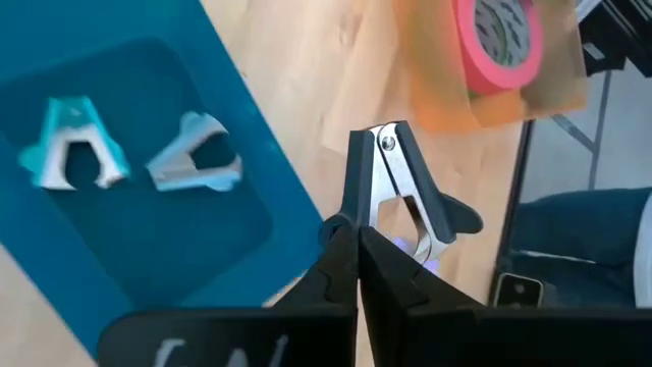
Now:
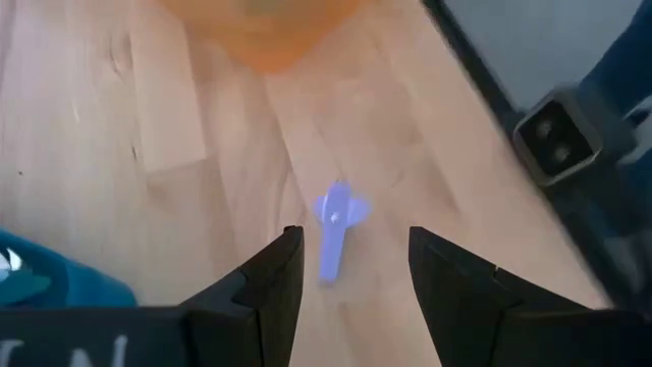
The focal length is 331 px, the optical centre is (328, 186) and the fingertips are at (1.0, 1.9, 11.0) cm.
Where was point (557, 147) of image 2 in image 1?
[515, 301]
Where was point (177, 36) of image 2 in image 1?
[390, 47]
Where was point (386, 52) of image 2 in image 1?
[482, 172]
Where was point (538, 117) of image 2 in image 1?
[520, 280]
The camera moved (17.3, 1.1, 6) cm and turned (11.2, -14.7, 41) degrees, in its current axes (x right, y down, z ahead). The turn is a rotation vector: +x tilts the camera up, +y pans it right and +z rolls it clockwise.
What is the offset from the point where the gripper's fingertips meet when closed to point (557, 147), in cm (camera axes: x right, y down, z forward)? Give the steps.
In image 1: (515, 301)
Lens distortion: small
Corrected for the turn = (515, 301) rotated by (-11.2, 14.7, -41) degrees = (727, 172)
Disparity in x = 727 - 557 = 170 px
Pixels from centre = 727 - 328 = 399 px
Depth = (focal length * move right - pixels from centre * move ahead) / disparity = (331 * 17.3 - 399 * 6) / 170 = (5726.3 - 2394) / 170 = 3332.3 / 170 = 19.6 cm
Right of the camera: about 13.7 cm
Down from the camera: about -2.4 cm
Offset = (right, down, depth) - fingertips = (13.7, -2.4, 19.6) - (1.0, 1.9, 11.0) = (12.7, -4.3, 8.6) cm
Would the fingertips close on that exact spot? no
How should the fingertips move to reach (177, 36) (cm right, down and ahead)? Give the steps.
In image 1: (390, 47)
Lens distortion: small
Corrected for the turn = (390, 47) rotated by (-11.2, 14.7, -41) degrees = (384, 75)
Disparity in x = 384 - 177 = 207 px
Pixels from centre = 384 - 328 = 56 px
Depth = (focal length * move right - pixels from centre * move ahead) / disparity = (331 * 17.3 - 56 * 6) / 207 = (5726.3 - 336) / 207 = 5390.3 / 207 = 26.0 cm
Right of the camera: about -12.0 cm
Down from the camera: about -12.0 cm
Offset = (right, down, depth) - fingertips = (-12.0, -12.0, 26.0) - (1.0, 1.9, 11.0) = (-13.0, -13.9, 15.0) cm
Would the fingertips close on that exact spot? no
